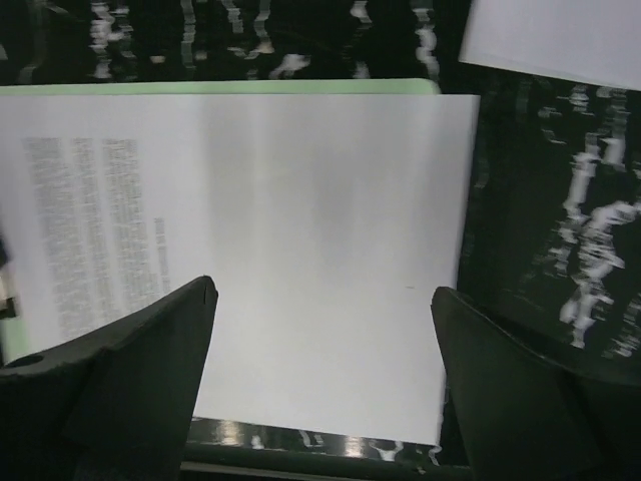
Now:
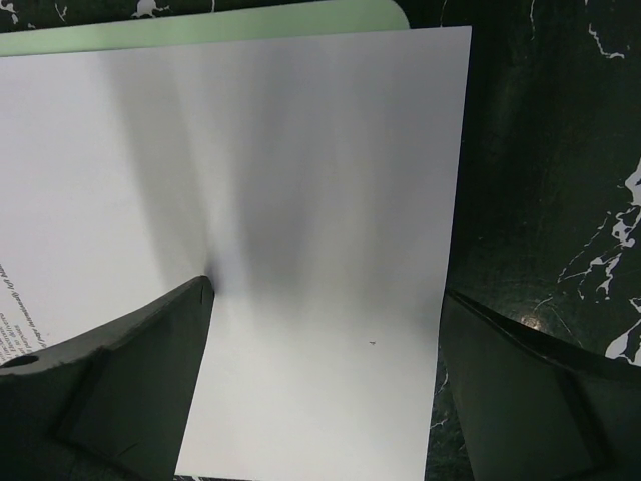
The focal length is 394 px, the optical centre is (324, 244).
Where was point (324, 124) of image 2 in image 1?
[419, 161]
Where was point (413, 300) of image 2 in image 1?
[455, 270]
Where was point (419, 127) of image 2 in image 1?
[468, 167]
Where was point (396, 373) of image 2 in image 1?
hidden
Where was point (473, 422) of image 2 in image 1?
on the gripper
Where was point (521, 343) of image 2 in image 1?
on the gripper
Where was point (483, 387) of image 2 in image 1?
on the gripper
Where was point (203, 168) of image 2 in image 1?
[347, 179]
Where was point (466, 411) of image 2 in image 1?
on the gripper
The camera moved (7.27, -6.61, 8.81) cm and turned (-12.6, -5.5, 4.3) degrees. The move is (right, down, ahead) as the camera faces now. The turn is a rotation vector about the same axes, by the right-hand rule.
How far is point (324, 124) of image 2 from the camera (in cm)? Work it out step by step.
In image 1: (419, 161)
Lens distortion: small
With the camera's turn undone = (419, 161) rotated by (12.6, 5.5, -4.3) degrees = (459, 51)
Shift in x = 459 − 324 = 135 px
Pixels from centre = 459 − 324 = 135 px
Depth = (focal length × move right − pixels from centre × move ahead) / shift = (394 × 7.27 − 135 × 8.81) / 135 = (2864.38 − 1189.35) / 135 = 1675.03 / 135 = 12.4 cm
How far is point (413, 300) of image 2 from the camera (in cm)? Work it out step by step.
In image 1: (455, 270)
Lens distortion: small
With the camera's turn undone = (455, 270) rotated by (12.6, 5.5, -4.3) degrees = (499, 170)
Shift in y = 170 − 300 = -130 px
Pixels from centre = 170 − 244 = -74 px
Depth = (focal length × move down − pixels from centre × move ahead) / shift = (394 × (-6.61) − (-74) × 8.81) / (-130) = (-2604.34 − (-651.94)) / (-130) = -1952.4 / (-130) = 15.0 cm
